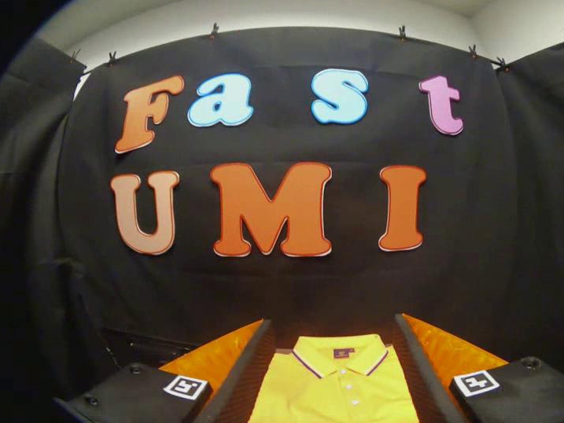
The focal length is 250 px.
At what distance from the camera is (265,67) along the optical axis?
0.789m

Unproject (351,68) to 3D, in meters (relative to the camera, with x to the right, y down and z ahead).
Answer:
(0.229, -0.624, 0.788)

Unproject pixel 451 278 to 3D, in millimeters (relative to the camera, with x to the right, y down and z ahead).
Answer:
(614, 295, 756)

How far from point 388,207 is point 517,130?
0.899 m

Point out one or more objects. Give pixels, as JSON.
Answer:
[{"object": "folded yellow polo shirt", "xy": [336, 410]}]

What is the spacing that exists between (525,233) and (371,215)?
79.1cm

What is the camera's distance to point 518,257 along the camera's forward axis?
0.743 meters

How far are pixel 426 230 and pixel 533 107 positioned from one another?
0.996 metres

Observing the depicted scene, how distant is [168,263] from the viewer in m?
0.798

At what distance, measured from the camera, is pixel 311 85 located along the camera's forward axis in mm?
786

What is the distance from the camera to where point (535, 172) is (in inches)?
27.11

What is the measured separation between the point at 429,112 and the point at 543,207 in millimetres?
724

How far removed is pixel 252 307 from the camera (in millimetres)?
790

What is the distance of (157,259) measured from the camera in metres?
0.801

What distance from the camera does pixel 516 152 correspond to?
0.780 metres
